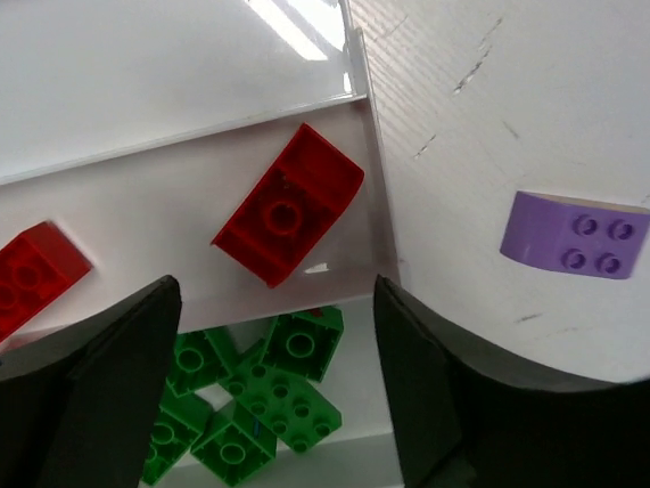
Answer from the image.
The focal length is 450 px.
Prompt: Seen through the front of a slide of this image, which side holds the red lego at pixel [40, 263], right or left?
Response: left

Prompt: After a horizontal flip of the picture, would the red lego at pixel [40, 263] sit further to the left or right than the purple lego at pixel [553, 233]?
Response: right

